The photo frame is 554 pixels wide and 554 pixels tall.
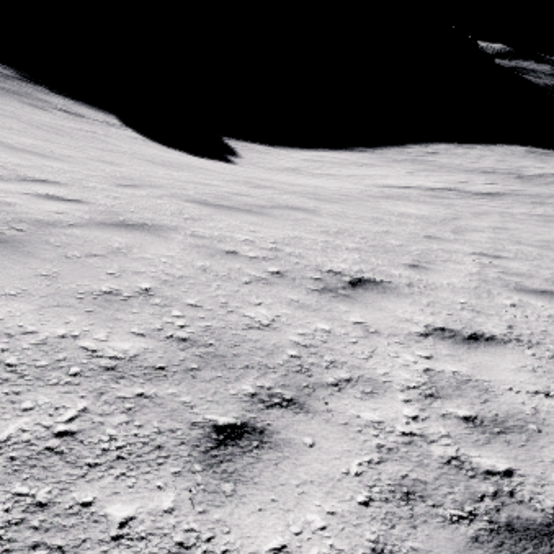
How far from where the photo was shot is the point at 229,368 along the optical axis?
273 centimetres

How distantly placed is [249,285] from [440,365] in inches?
57.4

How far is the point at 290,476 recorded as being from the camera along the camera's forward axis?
2.05 meters

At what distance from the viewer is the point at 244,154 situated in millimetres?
23234

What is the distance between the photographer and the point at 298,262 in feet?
16.0

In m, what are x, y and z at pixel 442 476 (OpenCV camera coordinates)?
(0.68, 0.83, 2.27)

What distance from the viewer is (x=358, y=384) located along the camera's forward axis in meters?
2.90

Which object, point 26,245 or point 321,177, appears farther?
point 321,177

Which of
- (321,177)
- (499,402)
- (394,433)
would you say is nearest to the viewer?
(394,433)

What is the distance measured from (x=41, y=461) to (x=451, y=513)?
5.00 ft

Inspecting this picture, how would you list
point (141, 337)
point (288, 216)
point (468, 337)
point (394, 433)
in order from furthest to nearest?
point (288, 216) > point (468, 337) > point (141, 337) > point (394, 433)

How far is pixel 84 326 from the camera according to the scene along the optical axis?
2751 mm

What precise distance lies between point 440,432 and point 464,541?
717mm

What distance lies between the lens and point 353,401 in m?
2.72

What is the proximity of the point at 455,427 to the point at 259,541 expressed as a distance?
1.35m

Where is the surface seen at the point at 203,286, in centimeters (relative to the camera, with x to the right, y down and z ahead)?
(-54, 7, 372)

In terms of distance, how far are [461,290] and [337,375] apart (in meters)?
2.75

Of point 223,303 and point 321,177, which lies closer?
point 223,303

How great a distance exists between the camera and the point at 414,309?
14.3ft

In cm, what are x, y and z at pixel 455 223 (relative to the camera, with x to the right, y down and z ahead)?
(365, -112, 1113)

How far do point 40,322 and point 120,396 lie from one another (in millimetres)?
747

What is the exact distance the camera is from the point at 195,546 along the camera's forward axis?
5.36 feet
